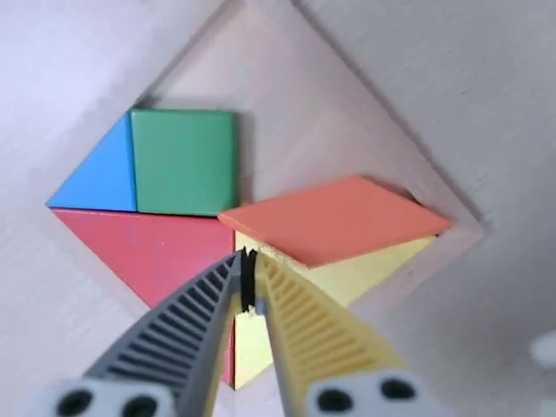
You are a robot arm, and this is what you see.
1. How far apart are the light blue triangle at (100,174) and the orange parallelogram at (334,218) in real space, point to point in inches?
3.3 inches.
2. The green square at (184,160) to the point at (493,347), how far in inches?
5.4 inches.
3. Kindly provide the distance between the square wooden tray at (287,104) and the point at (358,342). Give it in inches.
3.2 inches.
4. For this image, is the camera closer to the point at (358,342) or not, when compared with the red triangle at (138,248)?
Yep.
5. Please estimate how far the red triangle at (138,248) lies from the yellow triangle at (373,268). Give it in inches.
3.4 inches.
